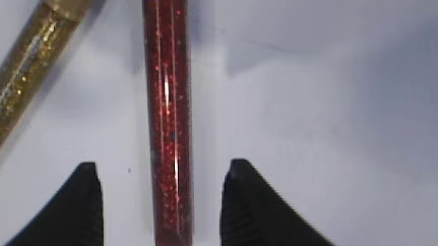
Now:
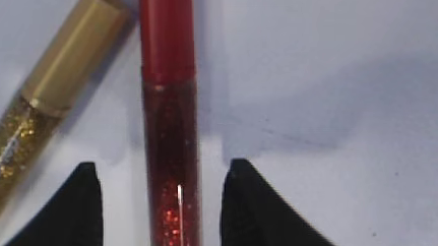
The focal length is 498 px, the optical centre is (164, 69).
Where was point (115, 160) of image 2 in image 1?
[120, 62]
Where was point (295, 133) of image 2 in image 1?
[270, 40]
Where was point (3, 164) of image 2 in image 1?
[29, 59]
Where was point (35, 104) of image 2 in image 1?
[55, 8]
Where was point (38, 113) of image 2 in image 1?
[58, 16]
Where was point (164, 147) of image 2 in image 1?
[160, 47]
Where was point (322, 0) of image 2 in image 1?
out of view
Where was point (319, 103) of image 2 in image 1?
[291, 13]
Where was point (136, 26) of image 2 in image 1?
out of view
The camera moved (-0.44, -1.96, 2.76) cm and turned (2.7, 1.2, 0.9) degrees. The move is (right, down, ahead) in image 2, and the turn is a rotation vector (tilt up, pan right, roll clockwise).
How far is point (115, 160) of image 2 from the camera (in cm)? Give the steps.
Same point in image 1: (120, 62)
Lens distortion: small
Corrected for the turn = (120, 62) rotated by (-2.7, -1.2, -0.9) degrees = (110, 86)
Disparity in y = 86 − 160 = -74 px
Pixels from centre = 86 − 69 = 17 px
Depth = (focal length × move down − pixels from centre × move ahead) / disparity = (498 × (-1.96) − 17 × 2.76) / (-74) = (-976.08 − 46.92) / (-74) = -1023 / (-74) = 13.8 cm
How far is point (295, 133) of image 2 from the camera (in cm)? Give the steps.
Same point in image 1: (270, 40)
Lens distortion: small
Corrected for the turn = (270, 40) rotated by (-2.7, -1.2, -0.9) degrees = (259, 62)
Disparity in y = 62 − 133 = -71 px
Pixels from centre = 62 − 69 = -7 px
Depth = (focal length × move down − pixels from centre × move ahead) / disparity = (498 × (-1.96) − (-7) × 2.76) / (-71) = (-976.08 − (-19.32)) / (-71) = -956.76 / (-71) = 13.5 cm
